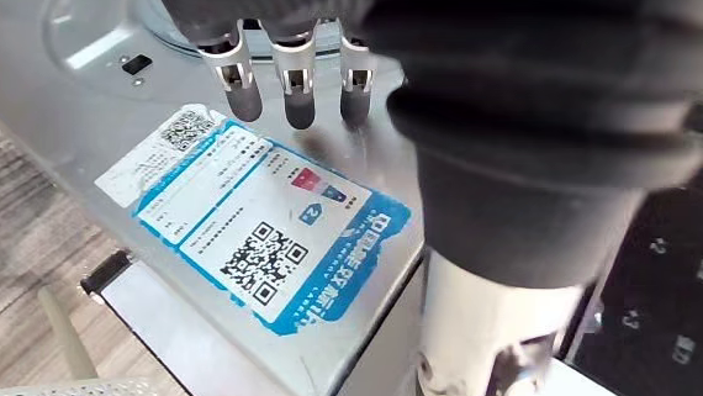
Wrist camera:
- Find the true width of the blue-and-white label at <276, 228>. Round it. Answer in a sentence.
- The real-world width of the blue-and-white label at <276, 228> is close to 6 cm.
